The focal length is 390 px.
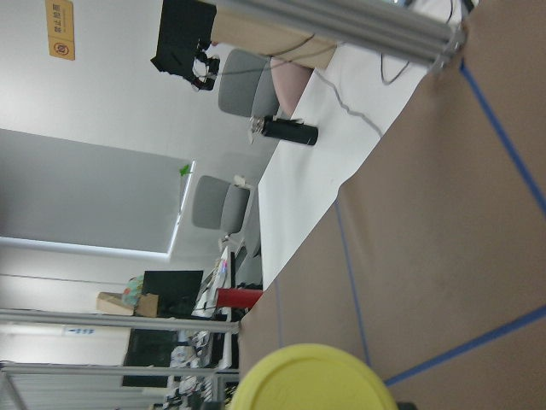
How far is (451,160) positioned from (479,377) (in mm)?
291

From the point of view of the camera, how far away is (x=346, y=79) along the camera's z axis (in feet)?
3.839

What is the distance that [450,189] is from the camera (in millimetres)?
571

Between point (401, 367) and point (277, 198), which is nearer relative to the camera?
point (401, 367)

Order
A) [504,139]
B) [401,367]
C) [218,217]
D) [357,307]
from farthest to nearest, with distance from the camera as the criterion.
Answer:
[218,217], [357,307], [401,367], [504,139]

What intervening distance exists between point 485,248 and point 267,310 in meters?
0.832

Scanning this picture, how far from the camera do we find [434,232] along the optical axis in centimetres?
58.9

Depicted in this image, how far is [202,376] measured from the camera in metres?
1.928

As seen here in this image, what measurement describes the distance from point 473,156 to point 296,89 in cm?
109.8

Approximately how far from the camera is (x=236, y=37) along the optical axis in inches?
48.19

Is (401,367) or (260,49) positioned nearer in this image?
(401,367)

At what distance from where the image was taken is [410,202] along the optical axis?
650 millimetres

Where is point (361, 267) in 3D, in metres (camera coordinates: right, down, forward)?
(0.169, 0.124, 0.765)

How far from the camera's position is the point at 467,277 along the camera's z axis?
519 mm

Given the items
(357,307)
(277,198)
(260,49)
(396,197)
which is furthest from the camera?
(277,198)

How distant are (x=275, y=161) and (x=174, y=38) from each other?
0.668 metres

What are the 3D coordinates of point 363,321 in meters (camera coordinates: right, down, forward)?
(0.166, 0.218, 0.729)

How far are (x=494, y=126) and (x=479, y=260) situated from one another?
0.569 feet

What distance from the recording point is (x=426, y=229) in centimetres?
60.6

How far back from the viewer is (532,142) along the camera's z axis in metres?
0.457

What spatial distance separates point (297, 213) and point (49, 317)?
883 millimetres

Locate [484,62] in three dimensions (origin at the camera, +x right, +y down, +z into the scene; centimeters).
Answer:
(28.9, -19.4, 54.2)

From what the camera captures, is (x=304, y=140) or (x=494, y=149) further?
(x=304, y=140)
